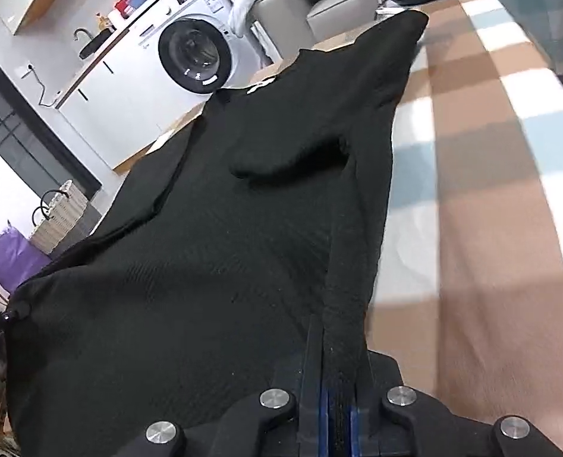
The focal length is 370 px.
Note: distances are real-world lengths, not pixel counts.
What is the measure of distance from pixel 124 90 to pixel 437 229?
8.888ft

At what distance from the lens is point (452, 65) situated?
32.0 cm

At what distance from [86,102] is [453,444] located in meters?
3.20

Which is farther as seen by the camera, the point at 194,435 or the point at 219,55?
the point at 219,55

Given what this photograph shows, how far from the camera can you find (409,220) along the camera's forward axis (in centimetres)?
22.1

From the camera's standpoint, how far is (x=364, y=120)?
0.29m

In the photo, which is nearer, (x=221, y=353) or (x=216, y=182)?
(x=221, y=353)

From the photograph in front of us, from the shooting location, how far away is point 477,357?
0.462ft

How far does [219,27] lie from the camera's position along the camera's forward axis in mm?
1773

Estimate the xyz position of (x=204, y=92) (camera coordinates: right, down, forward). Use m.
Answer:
(-0.482, -0.814, 2.059)

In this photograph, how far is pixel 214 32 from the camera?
1.79m

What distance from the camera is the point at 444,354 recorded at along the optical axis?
5.96 inches

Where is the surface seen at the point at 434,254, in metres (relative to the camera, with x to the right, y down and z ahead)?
(0.086, 0.015, 0.192)

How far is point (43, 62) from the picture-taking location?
266.8 centimetres

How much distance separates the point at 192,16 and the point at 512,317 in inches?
83.44

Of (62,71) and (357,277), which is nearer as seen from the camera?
(357,277)

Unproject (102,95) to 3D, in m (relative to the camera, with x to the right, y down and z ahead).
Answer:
(-1.424, -1.024, 2.472)

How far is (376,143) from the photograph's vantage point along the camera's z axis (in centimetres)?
25.9

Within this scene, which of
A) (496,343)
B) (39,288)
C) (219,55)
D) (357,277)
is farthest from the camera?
(219,55)

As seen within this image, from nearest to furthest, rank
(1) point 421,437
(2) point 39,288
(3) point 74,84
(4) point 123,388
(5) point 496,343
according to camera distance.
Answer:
(1) point 421,437
(5) point 496,343
(4) point 123,388
(2) point 39,288
(3) point 74,84

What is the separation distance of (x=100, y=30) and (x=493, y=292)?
10.890 ft

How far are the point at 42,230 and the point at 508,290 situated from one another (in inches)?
74.18

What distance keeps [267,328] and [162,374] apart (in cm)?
9.2
